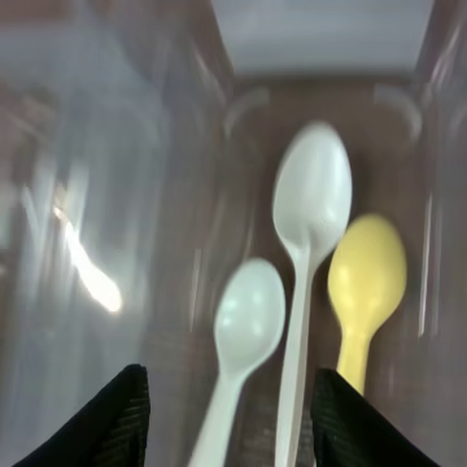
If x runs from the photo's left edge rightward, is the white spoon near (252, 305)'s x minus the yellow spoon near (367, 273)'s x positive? no
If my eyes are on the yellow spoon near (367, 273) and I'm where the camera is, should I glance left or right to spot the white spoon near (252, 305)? left
